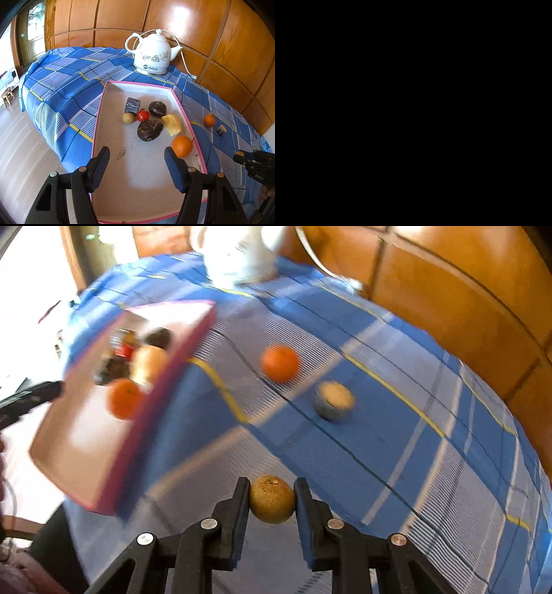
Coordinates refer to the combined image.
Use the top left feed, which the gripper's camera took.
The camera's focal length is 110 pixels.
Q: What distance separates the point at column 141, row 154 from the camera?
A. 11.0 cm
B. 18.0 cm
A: B. 18.0 cm
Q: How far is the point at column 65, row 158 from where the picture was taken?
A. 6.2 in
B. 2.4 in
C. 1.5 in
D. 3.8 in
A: A. 6.2 in
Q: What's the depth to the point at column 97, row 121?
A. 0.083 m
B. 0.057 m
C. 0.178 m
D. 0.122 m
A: C. 0.178 m
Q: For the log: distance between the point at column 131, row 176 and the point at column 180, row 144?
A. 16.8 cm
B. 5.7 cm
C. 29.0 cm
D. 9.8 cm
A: D. 9.8 cm
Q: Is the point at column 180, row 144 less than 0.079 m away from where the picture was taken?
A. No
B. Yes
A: A. No
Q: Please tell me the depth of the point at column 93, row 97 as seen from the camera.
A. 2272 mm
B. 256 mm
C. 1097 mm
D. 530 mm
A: B. 256 mm
